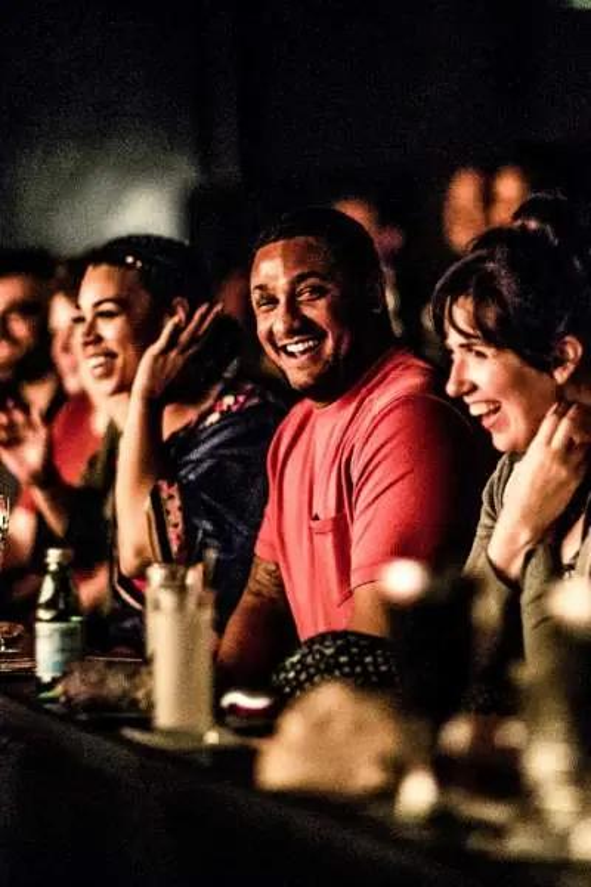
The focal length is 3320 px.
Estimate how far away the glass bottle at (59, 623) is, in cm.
487.9
